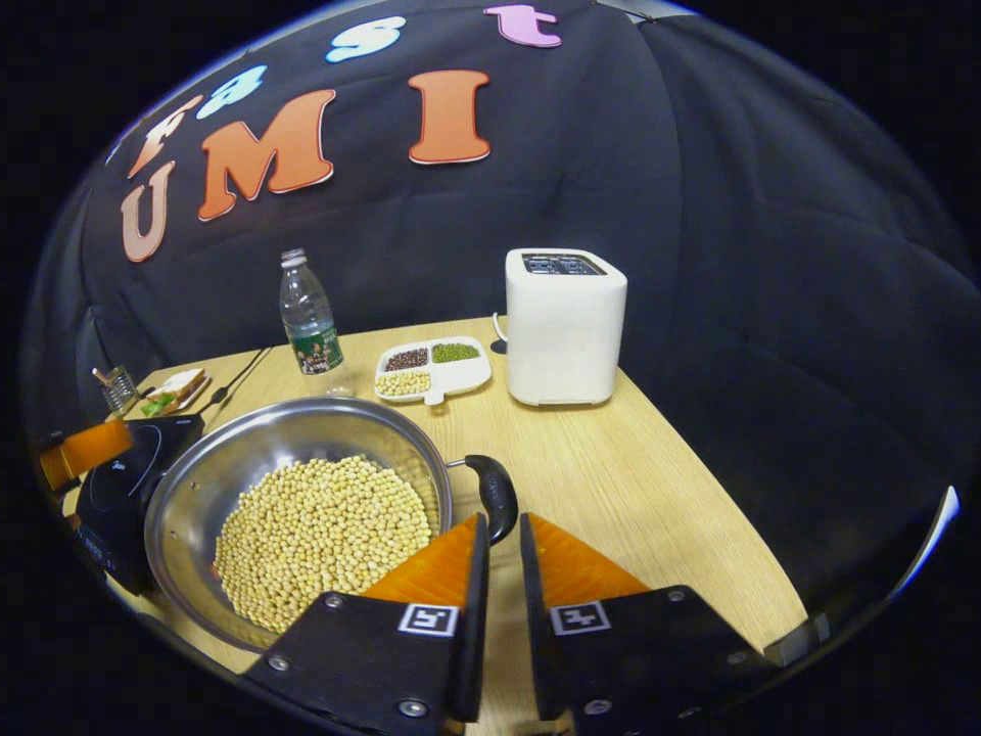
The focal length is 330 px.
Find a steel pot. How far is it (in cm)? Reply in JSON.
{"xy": [292, 434], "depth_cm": 25.8}
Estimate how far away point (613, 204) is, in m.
0.593
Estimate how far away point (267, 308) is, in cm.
58.4
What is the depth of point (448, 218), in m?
0.577
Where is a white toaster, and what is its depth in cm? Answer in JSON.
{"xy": [564, 327], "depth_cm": 29.7}
